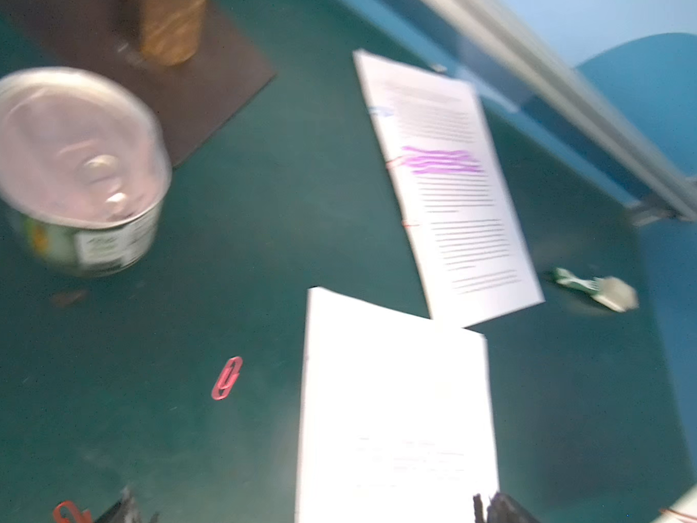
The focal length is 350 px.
Could you estimate how far the spot at (168, 47) is from the camera? (in centimeters)
Answer: 25.0 cm
Estimate, in the real 3D scene, the distance from the spot at (270, 512) to the spot at (168, 47). (in centimeters)
Answer: 30.4 cm
How far off is the spot at (326, 270) from the spot at (535, 320)? (in centimeters)
Answer: 30.3 cm
Say the depth of the spot at (534, 251). (in centimeters)
Answer: 49.9 cm
Distance of the spot at (71, 134) from the lens? (in centimeters)
Answer: 15.2 cm
how far the spot at (179, 513) from the spot at (534, 251)
(in centimeters)
Answer: 49.4 cm
Range to the spot at (270, 512)? (in centimeters)
Answer: 20.1 cm
